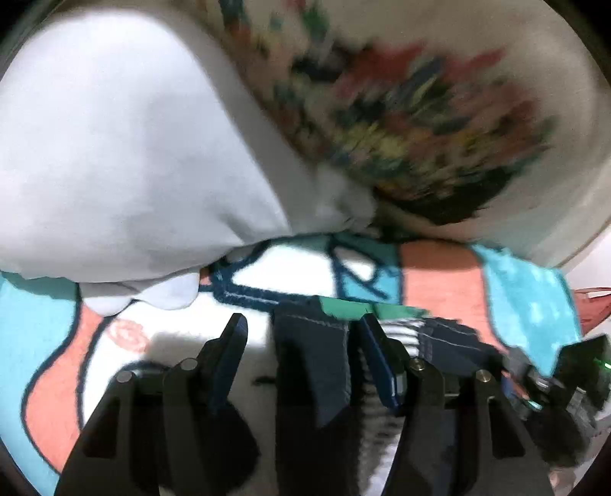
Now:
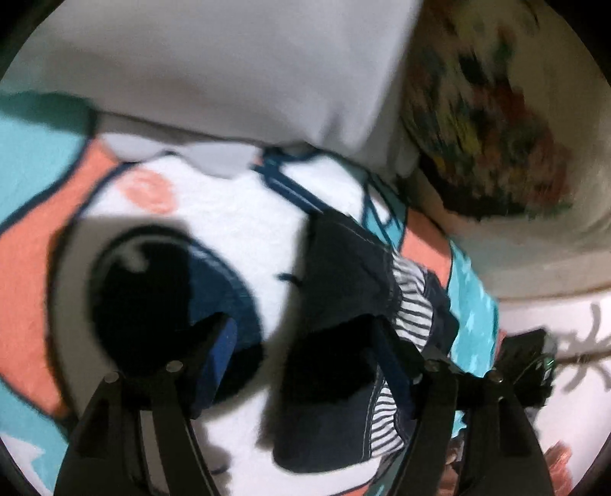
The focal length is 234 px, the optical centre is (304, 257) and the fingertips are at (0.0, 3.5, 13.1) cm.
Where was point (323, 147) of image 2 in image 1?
[257, 241]
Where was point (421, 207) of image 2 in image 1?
[418, 234]
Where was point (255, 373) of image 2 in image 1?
[254, 470]
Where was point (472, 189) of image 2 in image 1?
[434, 191]
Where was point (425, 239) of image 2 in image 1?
[436, 266]
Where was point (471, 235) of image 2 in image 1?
[487, 229]
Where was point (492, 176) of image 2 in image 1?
[441, 163]
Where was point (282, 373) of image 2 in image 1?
[274, 462]
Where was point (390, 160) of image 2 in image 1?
[346, 210]
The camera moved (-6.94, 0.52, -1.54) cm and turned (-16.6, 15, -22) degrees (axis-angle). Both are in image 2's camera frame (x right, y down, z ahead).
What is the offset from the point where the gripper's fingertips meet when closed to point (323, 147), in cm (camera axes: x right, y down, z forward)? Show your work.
Match in image 1: (257, 241)
Lens distortion: small
Corrected for the turn = (257, 241) rotated by (16.6, -15, 22) degrees = (208, 133)
Shift in x = 208 - 323 = -115 px
Pixels from centre = 208 - 304 = -96 px
Depth = (focal length · move right - pixels from centre · move ahead) / shift = (234 · (-6.94) - (-96) · (-1.54)) / (-115) = (-1623.96 - 147.84) / (-115) = -1771.8 / (-115) = 15.4 cm
Right of the camera ≈ 1.4 cm
Down from the camera ≈ -7.9 cm
From the fingertips = (right, down, depth) - fingertips = (1.4, -7.9, 15.4) - (0.0, 3.5, 13.1) = (1.4, -11.4, 2.3) cm
Is that point where the fingertips would close? no
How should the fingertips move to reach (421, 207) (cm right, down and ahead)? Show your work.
Match in image 1: (418, 234)
Lens distortion: too large to triangulate
Estimated depth ≈ 25.3 cm
Right of the camera ≈ 14.2 cm
Down from the camera ≈ -6.1 cm
From the fingertips = (right, down, depth) - fingertips = (14.2, -6.1, 25.3) - (0.0, 3.5, 13.1) = (14.2, -9.6, 12.2) cm
Is that point where the fingertips would close? no
